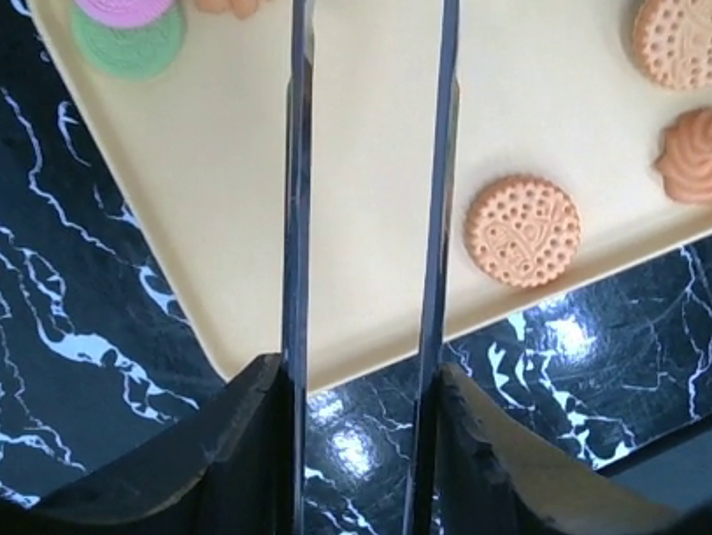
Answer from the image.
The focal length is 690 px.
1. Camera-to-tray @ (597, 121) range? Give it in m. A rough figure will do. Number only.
0.29
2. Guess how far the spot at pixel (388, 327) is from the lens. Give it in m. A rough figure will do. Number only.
0.31
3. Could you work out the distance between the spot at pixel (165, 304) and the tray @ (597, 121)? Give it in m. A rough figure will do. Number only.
0.21
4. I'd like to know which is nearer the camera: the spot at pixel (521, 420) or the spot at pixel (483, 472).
spot at pixel (483, 472)
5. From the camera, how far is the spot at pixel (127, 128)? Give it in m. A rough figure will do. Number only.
0.29
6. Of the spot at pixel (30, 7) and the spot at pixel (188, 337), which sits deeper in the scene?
spot at pixel (188, 337)
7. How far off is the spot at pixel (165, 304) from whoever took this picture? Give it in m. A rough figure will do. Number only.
0.31
